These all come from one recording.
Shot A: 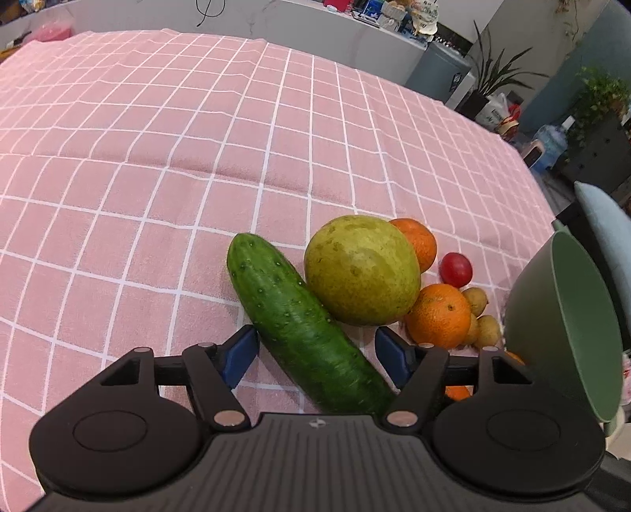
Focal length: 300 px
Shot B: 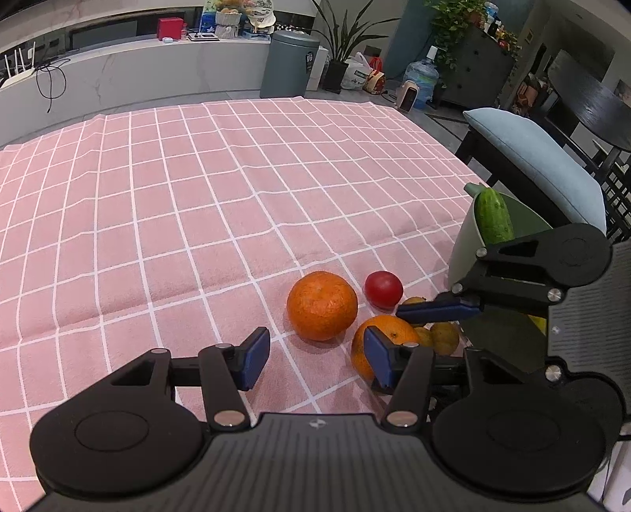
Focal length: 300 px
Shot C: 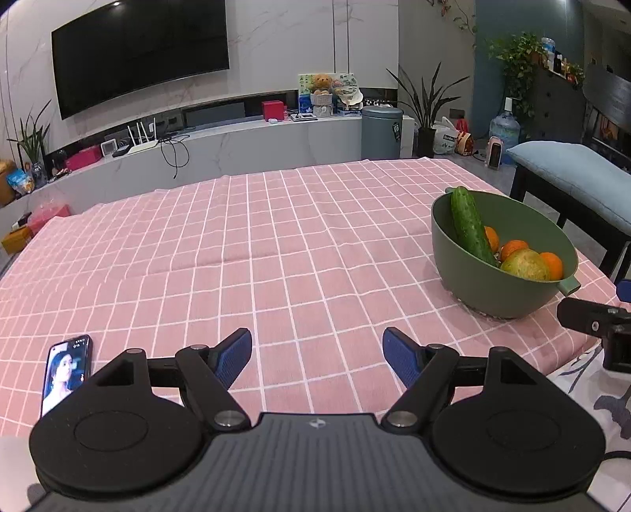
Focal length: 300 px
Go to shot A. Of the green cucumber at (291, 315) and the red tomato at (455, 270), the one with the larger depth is the red tomato.
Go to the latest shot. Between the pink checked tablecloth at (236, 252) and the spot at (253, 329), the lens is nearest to the spot at (253, 329).
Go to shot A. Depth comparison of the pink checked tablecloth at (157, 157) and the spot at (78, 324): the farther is the pink checked tablecloth at (157, 157).
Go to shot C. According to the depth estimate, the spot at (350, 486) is 41 mm from the camera.
